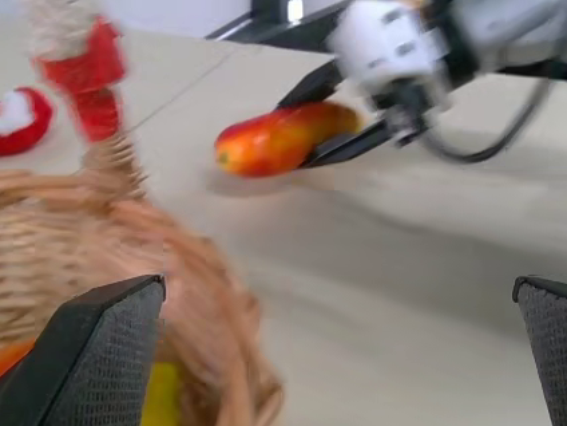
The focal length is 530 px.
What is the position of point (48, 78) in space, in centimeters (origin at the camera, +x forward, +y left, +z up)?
(15.9, 6.9, 3.9)

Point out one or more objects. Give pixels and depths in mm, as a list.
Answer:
- basket [26,241]: 213 mm
- mango [280,139]: 360 mm

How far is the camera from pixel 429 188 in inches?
15.38

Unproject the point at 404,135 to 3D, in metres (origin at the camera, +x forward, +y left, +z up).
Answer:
(0.341, -0.077, 0.049)

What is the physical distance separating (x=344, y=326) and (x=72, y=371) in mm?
219

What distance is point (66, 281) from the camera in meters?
0.221

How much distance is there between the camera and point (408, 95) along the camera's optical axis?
31.3 centimetres

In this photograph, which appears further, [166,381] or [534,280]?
[166,381]

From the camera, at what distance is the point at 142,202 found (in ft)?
0.623

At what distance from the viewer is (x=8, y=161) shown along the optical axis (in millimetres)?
421

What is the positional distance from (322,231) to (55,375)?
287mm

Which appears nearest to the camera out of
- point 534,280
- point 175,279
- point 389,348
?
point 534,280

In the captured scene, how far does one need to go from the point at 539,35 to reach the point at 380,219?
0.470 feet

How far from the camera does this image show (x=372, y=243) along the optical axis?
0.335 meters

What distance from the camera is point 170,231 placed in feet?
0.591

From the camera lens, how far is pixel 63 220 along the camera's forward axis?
20.2 centimetres

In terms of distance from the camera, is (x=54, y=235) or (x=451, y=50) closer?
(x=54, y=235)

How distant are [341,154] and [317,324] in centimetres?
13.6
